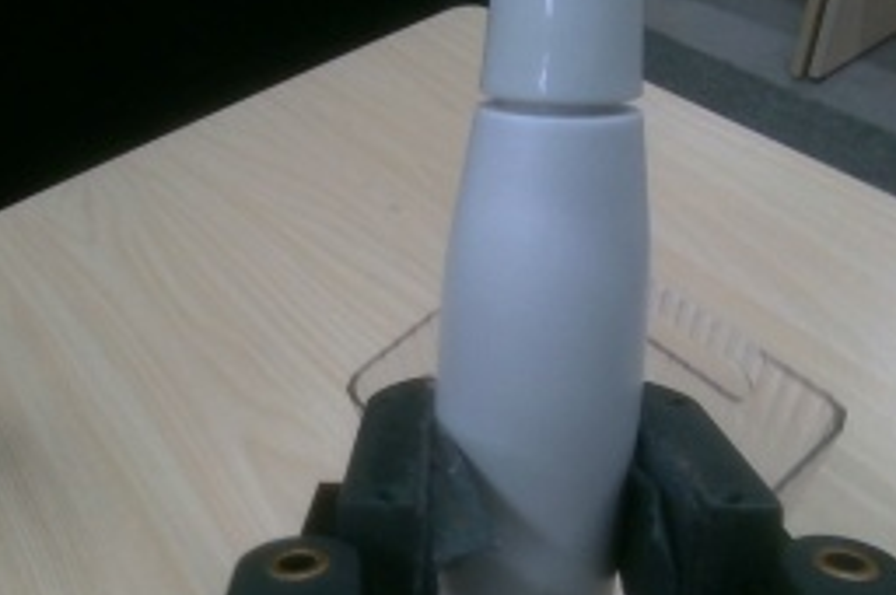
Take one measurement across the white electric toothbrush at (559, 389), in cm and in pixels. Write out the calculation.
Real size ≈ 2.4 cm
Edge pixels: (435, 383), (641, 393)
Apparent size = √((641 - 435)² + (393 - 383)²) = 206 px
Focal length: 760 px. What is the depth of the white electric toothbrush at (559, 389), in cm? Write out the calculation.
Depth = focal length · real size / apparent size = 760 · 2.4 / 206 = 8.9 cm
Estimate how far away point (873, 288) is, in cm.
37.3
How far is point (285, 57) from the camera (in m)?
0.646
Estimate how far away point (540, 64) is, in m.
0.076
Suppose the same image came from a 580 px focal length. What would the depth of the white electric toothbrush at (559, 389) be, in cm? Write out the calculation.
Depth = focal length · real size / apparent size = 580 · 2.4 / 206 = 6.8 cm
